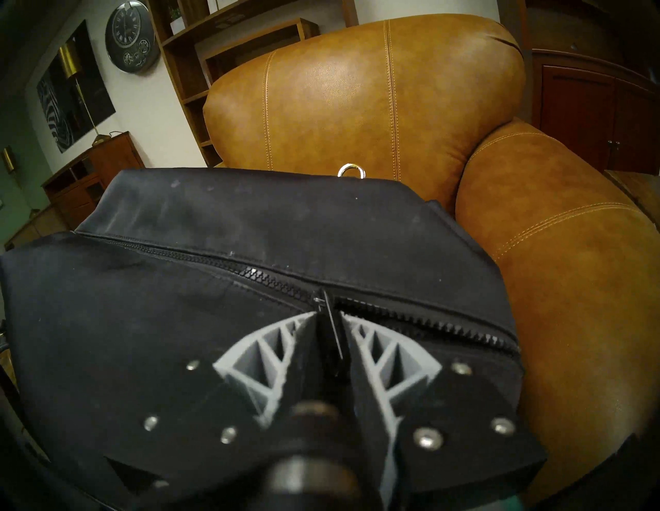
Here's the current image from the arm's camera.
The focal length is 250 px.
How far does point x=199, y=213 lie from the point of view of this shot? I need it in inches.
7.2 inches
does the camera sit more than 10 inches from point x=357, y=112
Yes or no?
yes
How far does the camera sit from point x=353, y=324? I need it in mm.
102 millimeters
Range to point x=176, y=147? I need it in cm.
197.3 centimeters
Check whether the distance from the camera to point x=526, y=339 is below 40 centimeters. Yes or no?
yes
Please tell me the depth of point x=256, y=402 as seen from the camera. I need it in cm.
6.3 centimeters
